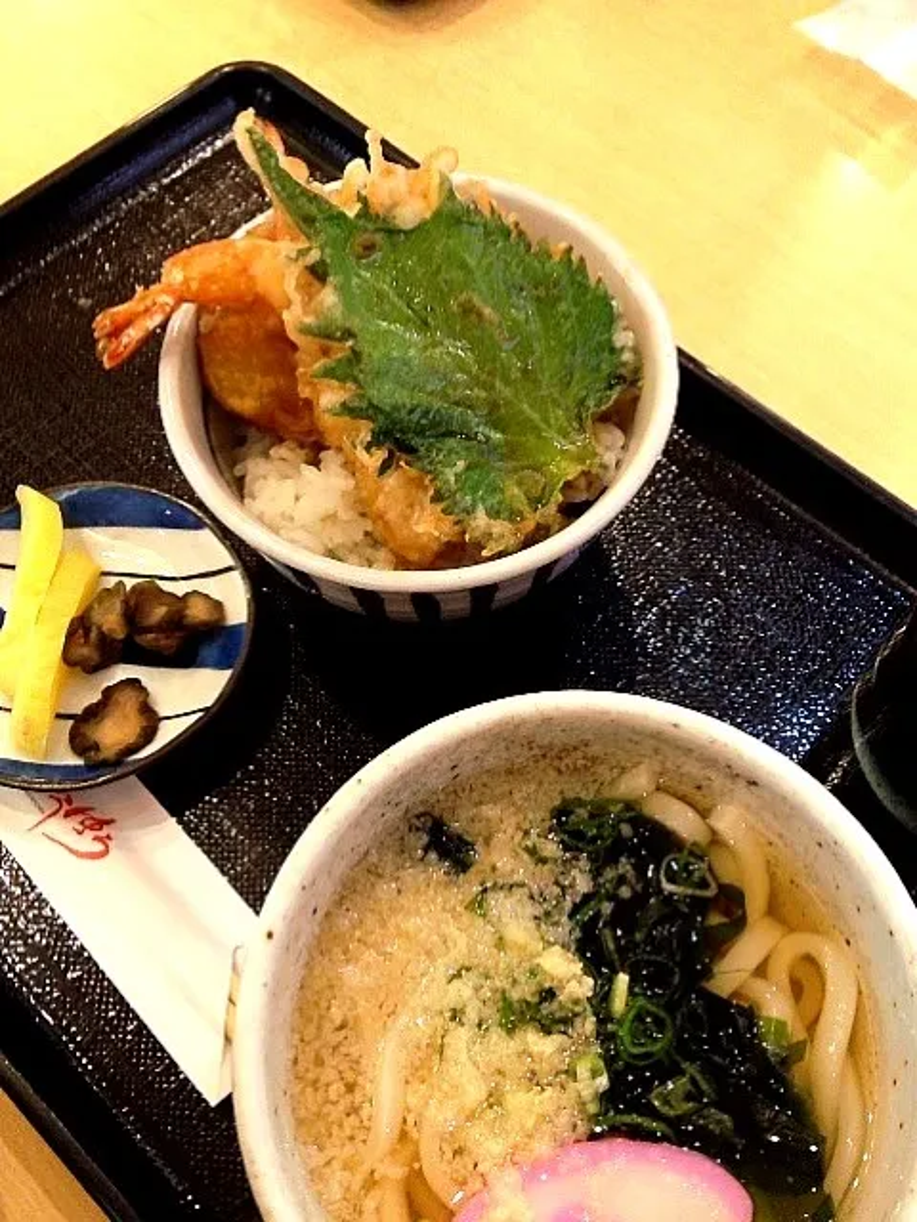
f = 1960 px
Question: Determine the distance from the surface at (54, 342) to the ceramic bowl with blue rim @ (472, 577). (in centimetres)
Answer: Approximately 18.8 cm.

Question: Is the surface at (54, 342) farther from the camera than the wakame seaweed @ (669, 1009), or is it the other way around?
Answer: The surface at (54, 342).

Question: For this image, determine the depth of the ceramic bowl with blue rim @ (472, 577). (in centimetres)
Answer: Approximately 47.5 cm.

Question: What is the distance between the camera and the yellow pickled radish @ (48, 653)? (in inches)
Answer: Approximately 20.2 in.

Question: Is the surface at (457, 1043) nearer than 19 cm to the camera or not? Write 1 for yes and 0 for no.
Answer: 0

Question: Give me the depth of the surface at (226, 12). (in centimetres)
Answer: Approximately 68.2 cm.

